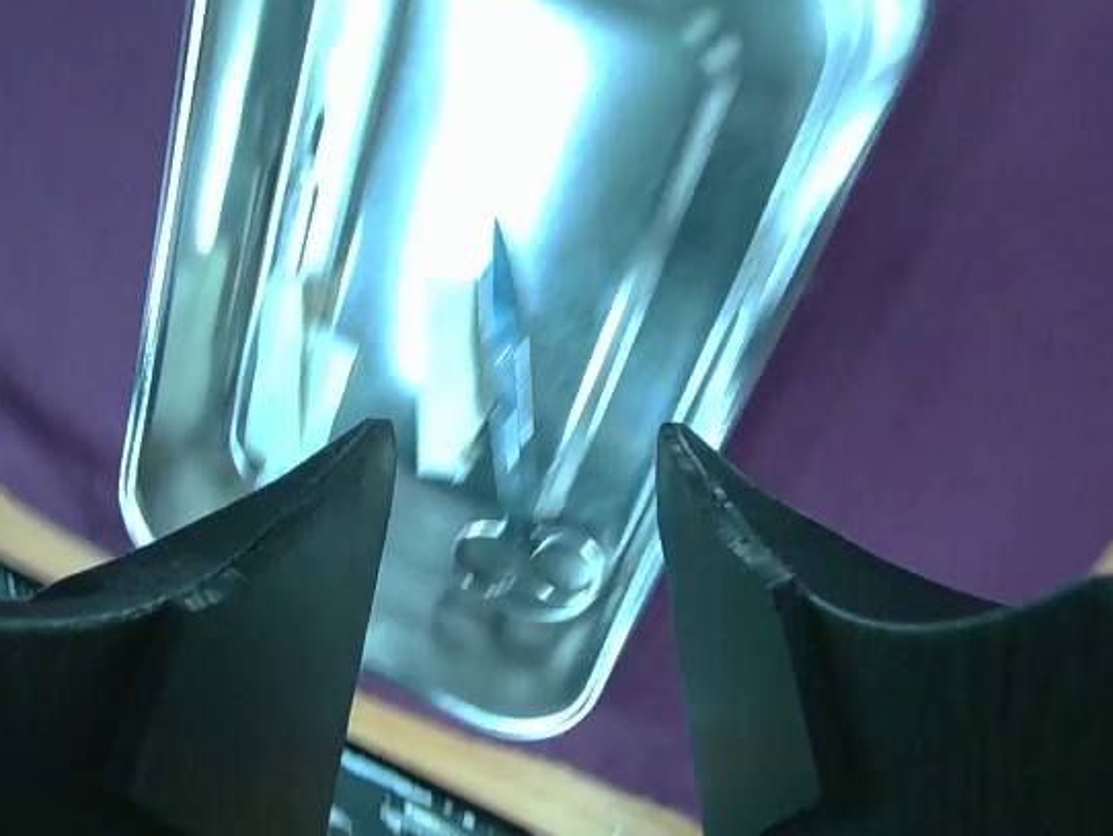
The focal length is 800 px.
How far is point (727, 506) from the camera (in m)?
0.102
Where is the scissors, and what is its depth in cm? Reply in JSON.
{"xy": [518, 559], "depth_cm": 27.0}
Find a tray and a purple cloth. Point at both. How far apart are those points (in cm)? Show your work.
Tray: pixel (629, 56), depth ~ 21.2 cm
Purple cloth: pixel (994, 368), depth ~ 21.4 cm
Difference in the image plane ~ 12.9 cm
Depth difference = 21.4 - 21.2 = 0.2 cm
Distance = sqrt(difference in the image plane**2 + depth difference**2) = sqrt(12.9**2 + 0.2**2) = 12.9 cm
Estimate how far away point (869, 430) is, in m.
0.227
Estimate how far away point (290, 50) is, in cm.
23.3
